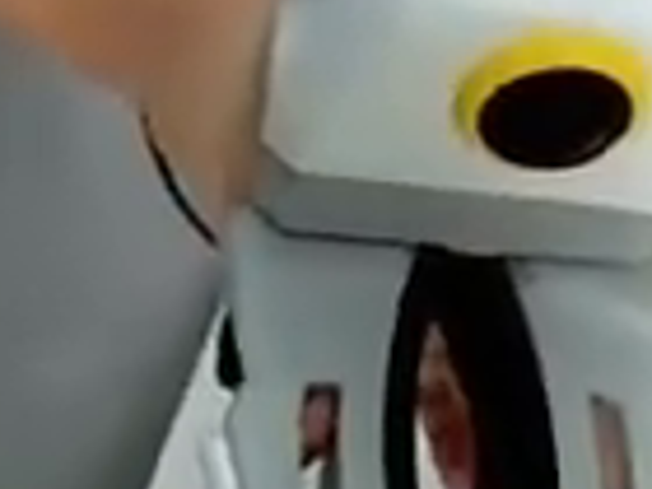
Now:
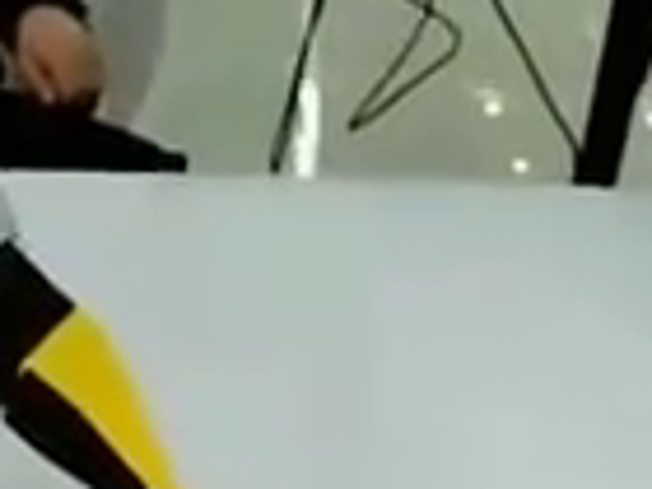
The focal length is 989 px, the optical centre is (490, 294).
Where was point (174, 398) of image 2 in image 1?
hidden
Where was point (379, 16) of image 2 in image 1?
hidden
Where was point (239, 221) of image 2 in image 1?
hidden
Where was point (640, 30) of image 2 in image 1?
out of view
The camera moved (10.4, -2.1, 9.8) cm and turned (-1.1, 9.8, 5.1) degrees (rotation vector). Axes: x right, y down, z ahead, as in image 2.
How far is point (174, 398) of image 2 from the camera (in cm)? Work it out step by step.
In image 1: hidden, so can't triangulate
Estimated depth ≈ 32.5 cm
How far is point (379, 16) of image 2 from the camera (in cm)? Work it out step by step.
In image 1: hidden, so can't triangulate
Estimated depth ≈ 281.2 cm
